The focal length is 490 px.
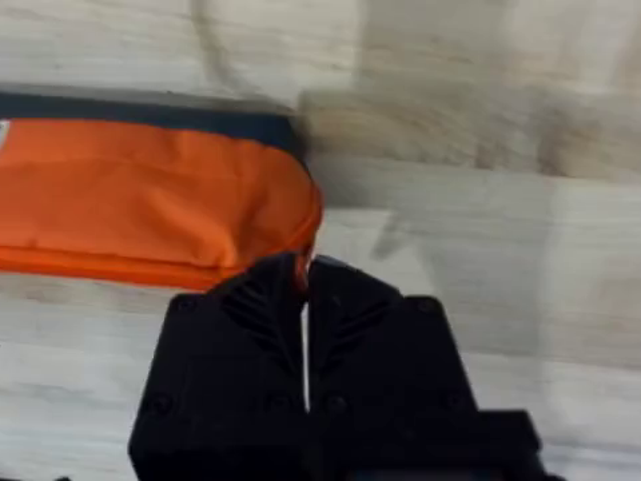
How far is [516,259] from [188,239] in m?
0.199

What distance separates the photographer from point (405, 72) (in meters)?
0.246

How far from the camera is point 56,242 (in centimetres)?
19.9

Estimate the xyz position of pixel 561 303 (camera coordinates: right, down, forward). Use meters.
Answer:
(0.153, 0.040, 0.316)

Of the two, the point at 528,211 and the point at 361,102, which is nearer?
the point at 361,102

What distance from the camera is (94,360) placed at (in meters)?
0.373

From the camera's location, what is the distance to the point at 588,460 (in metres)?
0.400

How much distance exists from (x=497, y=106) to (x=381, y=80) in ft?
0.200

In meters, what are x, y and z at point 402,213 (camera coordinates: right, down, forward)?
(0.048, -0.016, 0.288)

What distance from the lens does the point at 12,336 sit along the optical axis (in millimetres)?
365

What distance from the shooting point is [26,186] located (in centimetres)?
21.1

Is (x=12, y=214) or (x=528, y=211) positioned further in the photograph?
(x=528, y=211)

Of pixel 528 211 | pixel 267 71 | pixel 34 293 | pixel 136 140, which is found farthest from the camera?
pixel 34 293

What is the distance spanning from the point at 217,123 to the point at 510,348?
0.245m

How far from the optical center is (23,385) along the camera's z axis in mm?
396

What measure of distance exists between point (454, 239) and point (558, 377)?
0.142m

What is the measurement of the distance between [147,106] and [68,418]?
0.303 metres

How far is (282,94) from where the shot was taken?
255 mm

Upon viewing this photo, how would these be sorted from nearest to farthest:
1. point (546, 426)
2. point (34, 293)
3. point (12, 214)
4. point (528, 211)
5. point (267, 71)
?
point (12, 214) < point (267, 71) < point (528, 211) < point (34, 293) < point (546, 426)

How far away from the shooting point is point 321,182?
281mm

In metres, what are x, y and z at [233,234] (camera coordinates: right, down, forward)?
(-0.038, -0.003, 0.208)

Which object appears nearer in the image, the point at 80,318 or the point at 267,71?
the point at 267,71
